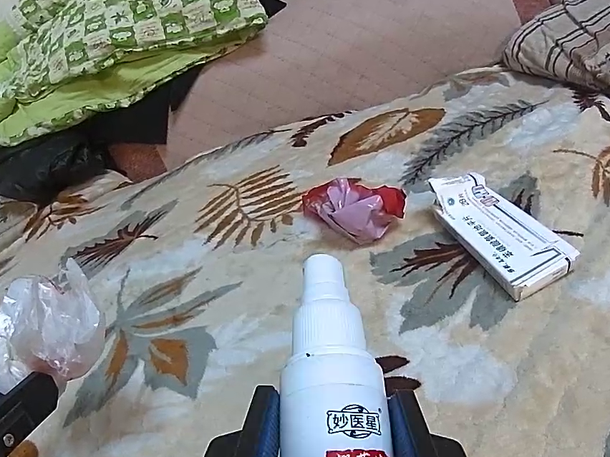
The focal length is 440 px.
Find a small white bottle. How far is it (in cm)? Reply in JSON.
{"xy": [336, 452], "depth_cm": 9.7}
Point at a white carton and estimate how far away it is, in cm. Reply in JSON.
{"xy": [523, 254], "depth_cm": 25.2}
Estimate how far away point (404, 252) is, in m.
0.309
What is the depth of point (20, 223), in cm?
53.8
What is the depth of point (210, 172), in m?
0.517
